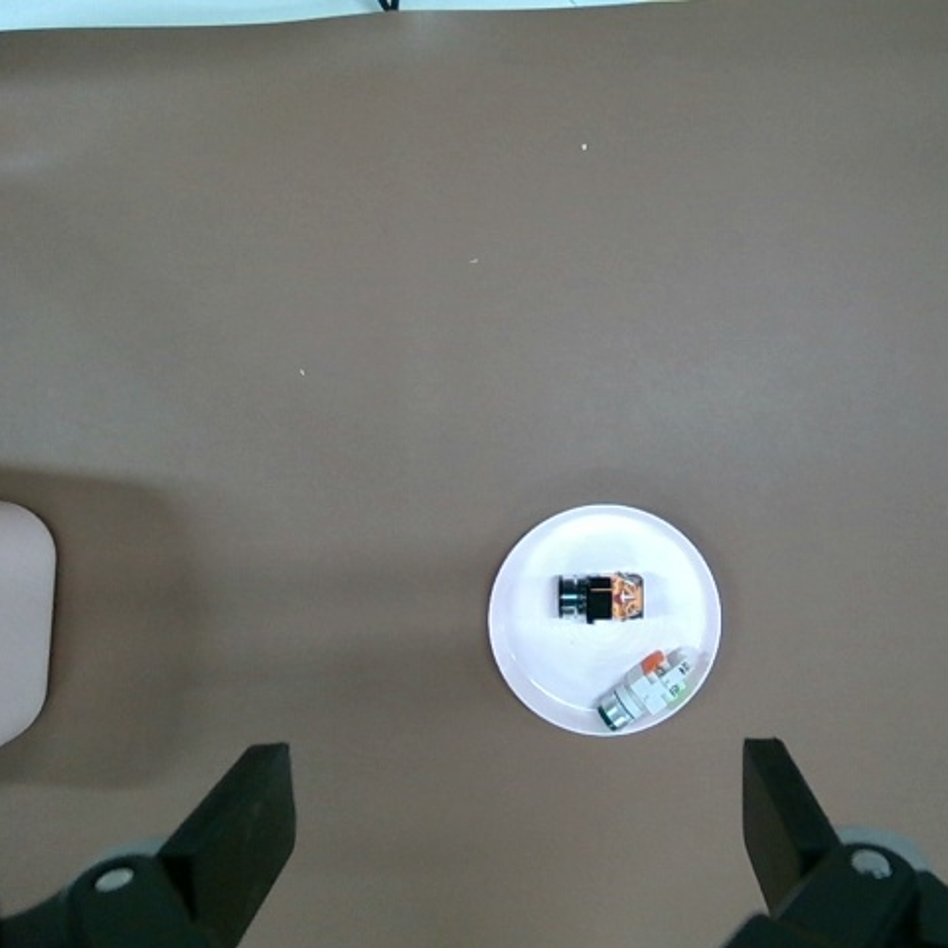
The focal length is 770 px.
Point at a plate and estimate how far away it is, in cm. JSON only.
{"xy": [559, 662], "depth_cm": 61.7}
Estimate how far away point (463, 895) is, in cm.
62.7
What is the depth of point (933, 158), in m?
0.613
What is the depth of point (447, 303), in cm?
62.1
